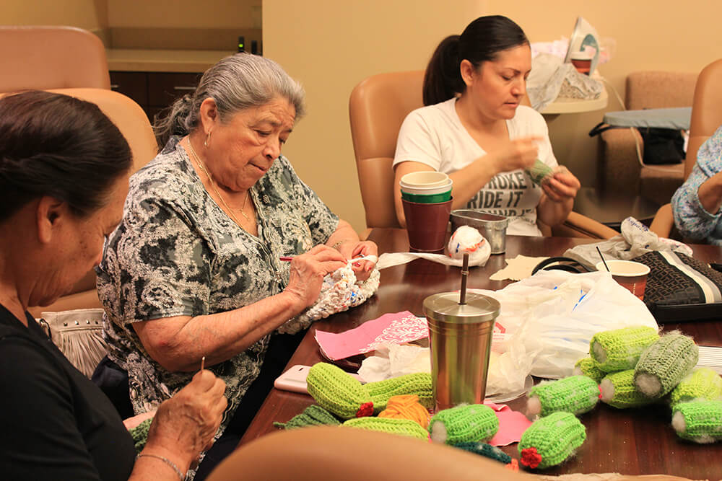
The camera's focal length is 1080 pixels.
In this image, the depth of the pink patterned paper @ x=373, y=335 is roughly 1.86 meters.
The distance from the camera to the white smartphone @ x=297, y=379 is 1.70 meters.
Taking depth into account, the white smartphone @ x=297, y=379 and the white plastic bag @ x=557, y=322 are 0.44 meters apart.
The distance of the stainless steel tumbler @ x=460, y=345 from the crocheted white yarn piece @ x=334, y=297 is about 0.48 meters.
